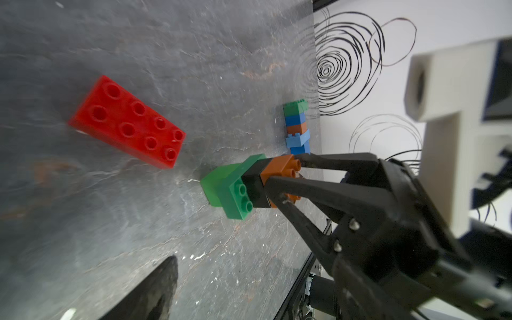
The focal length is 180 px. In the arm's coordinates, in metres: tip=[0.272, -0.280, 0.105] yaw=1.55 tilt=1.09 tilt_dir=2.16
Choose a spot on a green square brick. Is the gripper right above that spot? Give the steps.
Green square brick: at (232, 189)
Spot straight below the gripper: (154, 231)
Gap right in the picture: about 0.029 m
Gap up in the picture: about 0.033 m
Picture right, in the arm's axes = (cos(yaw), sin(yaw)) = (cos(1.55), sin(1.55)) = (0.021, 1.000)
Picture up, in the arm's axes = (-sin(yaw), cos(yaw)) = (-1.000, 0.021)
Move = gap right * picture right + gap up * picture up = 0.029 * (0.021, 1.000) + 0.033 * (-1.000, 0.021) = (-0.032, 0.030) m
New position = tip + move = (0.272, -0.280) + (-0.032, 0.030) = (0.240, -0.250) m
Length of the move = sqrt((-0.032)^2 + 0.030^2) = 0.044 m
Lined up (within 0.02 m)? 0.044 >= 0.02, so no
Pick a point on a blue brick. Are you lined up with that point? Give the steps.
Blue brick: at (296, 140)
Spot straight below the gripper: (154, 231)
Gap right in the picture: about 0.266 m
Gap up in the picture: about 0.108 m
Picture right, in the arm's axes = (cos(yaw), sin(yaw)) = (cos(1.55), sin(1.55)) = (0.021, 1.000)
Picture up, in the arm's axes = (-sin(yaw), cos(yaw)) = (-1.000, 0.021)
Move = gap right * picture right + gap up * picture up = 0.266 * (0.021, 1.000) + 0.108 * (-1.000, 0.021) = (-0.102, 0.268) m
New position = tip + move = (0.272, -0.280) + (-0.102, 0.268) = (0.170, -0.012) m
Length of the move = sqrt((-0.102)^2 + 0.268^2) = 0.287 m
Lined up (within 0.02 m)? 0.287 >= 0.02, so no
